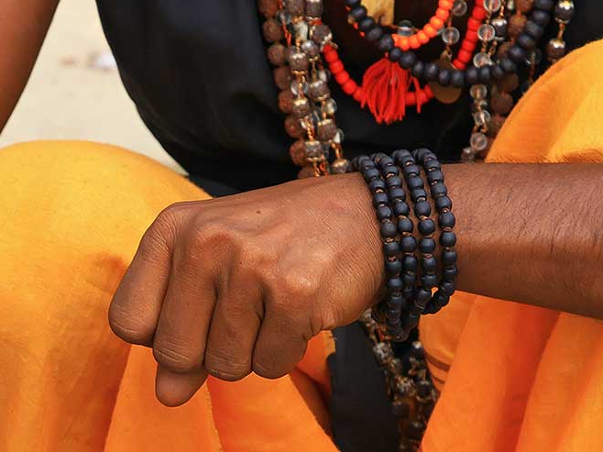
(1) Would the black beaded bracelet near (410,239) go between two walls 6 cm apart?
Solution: Yes.
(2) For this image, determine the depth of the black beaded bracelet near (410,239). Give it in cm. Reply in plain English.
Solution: The black beaded bracelet near (410,239) appears at a camera distance of 100.7 cm.
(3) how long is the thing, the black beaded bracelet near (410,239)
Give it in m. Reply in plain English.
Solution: At full length, the black beaded bracelet near (410,239) measures close to 0.072 m.
